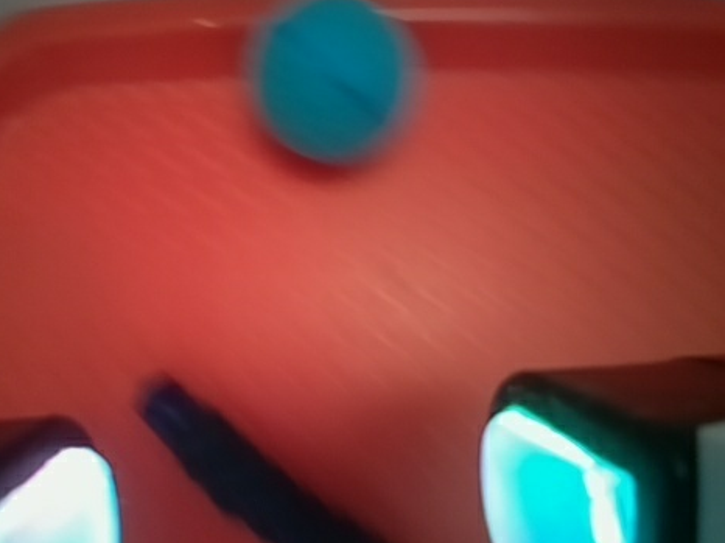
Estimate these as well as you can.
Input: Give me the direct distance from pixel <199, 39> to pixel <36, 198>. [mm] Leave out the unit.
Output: 65
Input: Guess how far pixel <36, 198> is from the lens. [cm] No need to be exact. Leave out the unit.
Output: 14
